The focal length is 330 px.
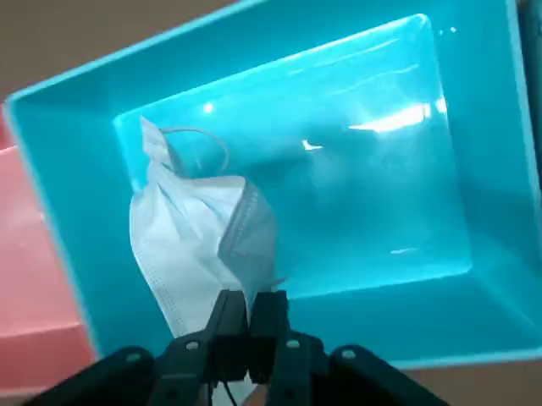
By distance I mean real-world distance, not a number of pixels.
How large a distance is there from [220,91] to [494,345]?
0.28 metres

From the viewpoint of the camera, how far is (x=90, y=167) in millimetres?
294

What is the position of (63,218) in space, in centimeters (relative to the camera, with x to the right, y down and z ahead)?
(-16.7, 1.0, 25.8)

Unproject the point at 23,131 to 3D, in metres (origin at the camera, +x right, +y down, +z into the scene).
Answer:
(-0.186, -0.056, 0.241)

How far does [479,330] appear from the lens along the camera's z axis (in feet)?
0.71

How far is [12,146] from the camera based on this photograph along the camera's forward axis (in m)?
0.36

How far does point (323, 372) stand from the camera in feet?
0.31

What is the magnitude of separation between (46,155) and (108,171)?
0.06 meters

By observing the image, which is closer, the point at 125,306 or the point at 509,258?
the point at 509,258

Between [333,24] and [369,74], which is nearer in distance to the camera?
[333,24]

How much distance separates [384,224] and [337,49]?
6.12 inches

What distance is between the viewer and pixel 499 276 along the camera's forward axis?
24.1 centimetres

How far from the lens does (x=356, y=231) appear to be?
0.978 ft

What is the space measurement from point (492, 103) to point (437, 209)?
10.2 centimetres

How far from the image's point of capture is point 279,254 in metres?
0.32

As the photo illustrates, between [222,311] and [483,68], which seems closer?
[222,311]

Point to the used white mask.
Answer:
(204,238)

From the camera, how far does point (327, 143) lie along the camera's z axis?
0.945 feet
